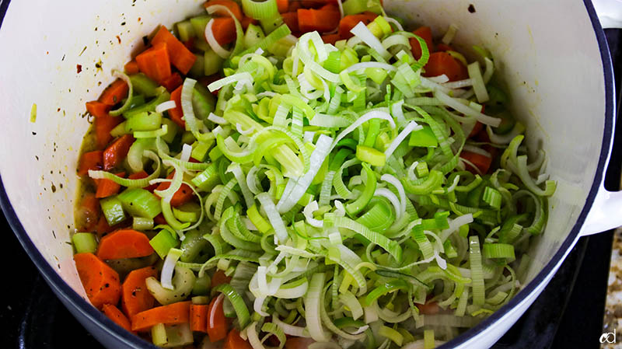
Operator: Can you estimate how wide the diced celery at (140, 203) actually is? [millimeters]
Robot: 13 millimeters.
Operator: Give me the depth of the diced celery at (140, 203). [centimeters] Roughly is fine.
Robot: 42 centimeters.
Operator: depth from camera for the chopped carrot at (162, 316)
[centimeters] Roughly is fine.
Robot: 41 centimeters.
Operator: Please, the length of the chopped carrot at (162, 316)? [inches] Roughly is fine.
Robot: 1 inch.
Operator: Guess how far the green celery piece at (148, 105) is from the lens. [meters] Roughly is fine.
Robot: 0.45 meters.
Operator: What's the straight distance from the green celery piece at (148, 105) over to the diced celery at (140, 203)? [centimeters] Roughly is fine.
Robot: 5 centimeters.
